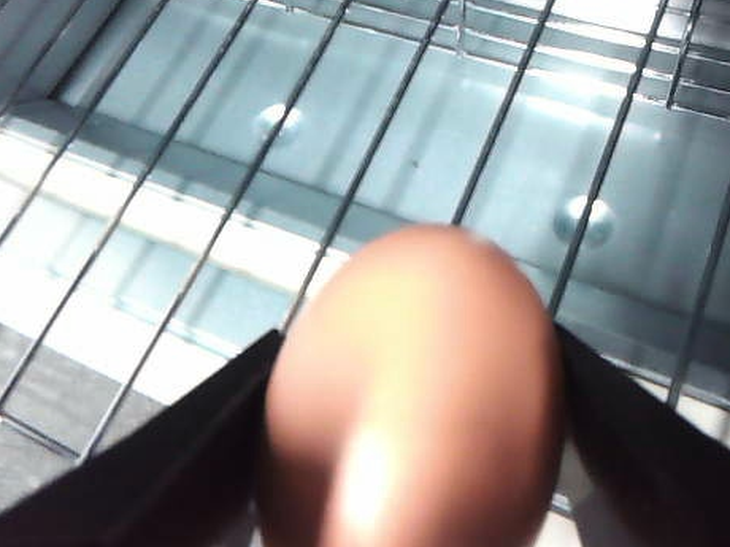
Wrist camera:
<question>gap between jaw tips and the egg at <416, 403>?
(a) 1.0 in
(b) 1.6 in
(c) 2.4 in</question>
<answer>(b)</answer>
